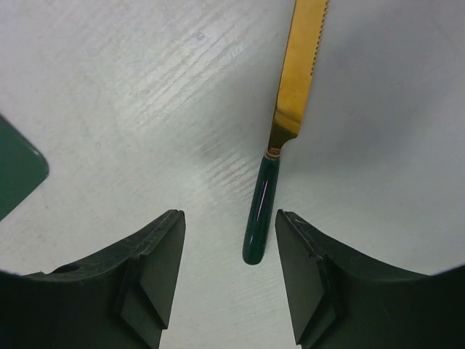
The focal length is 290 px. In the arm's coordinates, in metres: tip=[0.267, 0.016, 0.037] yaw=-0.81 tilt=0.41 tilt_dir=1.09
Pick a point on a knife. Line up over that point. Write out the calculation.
Knife: pixel (280, 145)
Where the gripper would land: (233, 179)
Offset right in the image ≈ 0.027 m
Offset up in the image ≈ 0.025 m
Image right, in the arm's axes = (cos(yaw), sin(yaw)) = (cos(-0.81), sin(-0.81)) = (0.689, -0.724)
Image up, in the arm's axes = (-sin(yaw), cos(yaw)) = (0.724, 0.689)
Move = offset right * image right + offset up * image up = 0.027 * (0.689, -0.724) + 0.025 * (0.724, 0.689) = (0.037, -0.002) m
Target = tip + move = (0.267, 0.016) + (0.037, -0.002) = (0.304, 0.014) m
Distance to move = sqrt(0.037^2 + (-0.002)^2) = 0.037 m
Already lined up (within 0.02 m)? 0.037 >= 0.02, so no
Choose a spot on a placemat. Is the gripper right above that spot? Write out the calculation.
Placemat: pixel (14, 171)
Where the gripper would land: (233, 179)
Offset right in the image ≈ -0.158 m
Offset up in the image ≈ -0.007 m, ignoring height (the point only appears above the landing spot because of the viewpoint)
Image right, in the arm's axes = (cos(yaw), sin(yaw)) = (cos(-0.81), sin(-0.81)) = (0.689, -0.724)
Image up, in the arm's axes = (-sin(yaw), cos(yaw)) = (0.724, 0.689)
Move = offset right * image right + offset up * image up = -0.158 * (0.689, -0.724) + (-0.007) * (0.724, 0.689) = (-0.114, 0.110) m
Target = tip + move = (0.267, 0.016) + (-0.114, 0.110) = (0.153, 0.126) m
Distance to move = sqrt((-0.114)^2 + 0.110^2) = 0.158 m
Lined up (within 0.02 m)? 0.158 >= 0.02, so no
